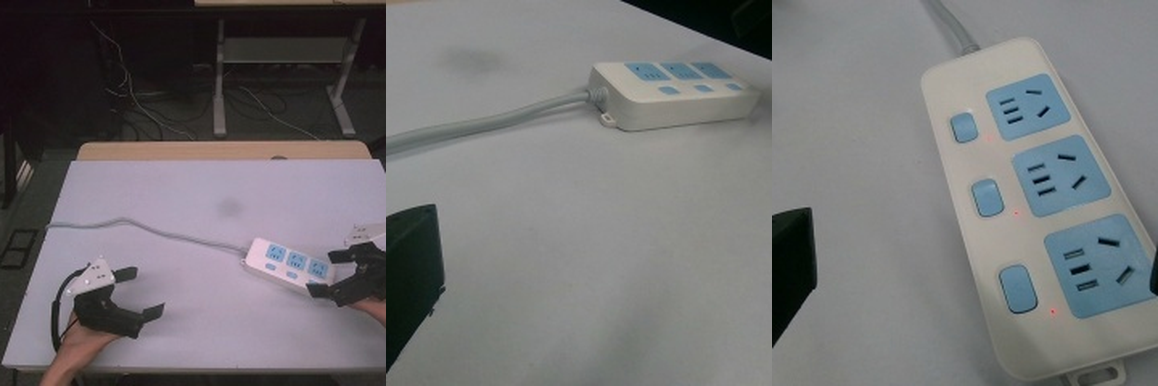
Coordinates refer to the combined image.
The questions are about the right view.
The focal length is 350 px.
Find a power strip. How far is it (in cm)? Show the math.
Location: (1044, 217)
Edge pixels: (963, 234), (1118, 182)
Size in the image = √((1118 − 963)² + (234 − 182)²) = 163 px
True size ≈ 6.8 cm
Depth = focal length × true size ÷ size in the image = 350 × 6.8 ÷ 163 = 14.6 cm
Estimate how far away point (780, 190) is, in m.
0.221
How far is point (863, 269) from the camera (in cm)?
18.4
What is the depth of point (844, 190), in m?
0.209
